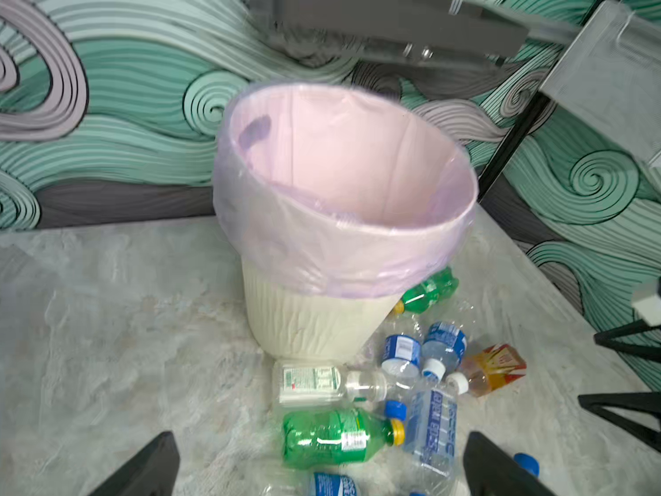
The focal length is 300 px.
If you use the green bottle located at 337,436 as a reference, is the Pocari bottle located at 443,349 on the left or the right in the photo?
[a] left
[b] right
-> [b] right
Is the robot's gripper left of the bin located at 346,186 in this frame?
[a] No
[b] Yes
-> [b] Yes
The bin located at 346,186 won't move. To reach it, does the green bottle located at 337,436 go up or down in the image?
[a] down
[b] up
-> [b] up
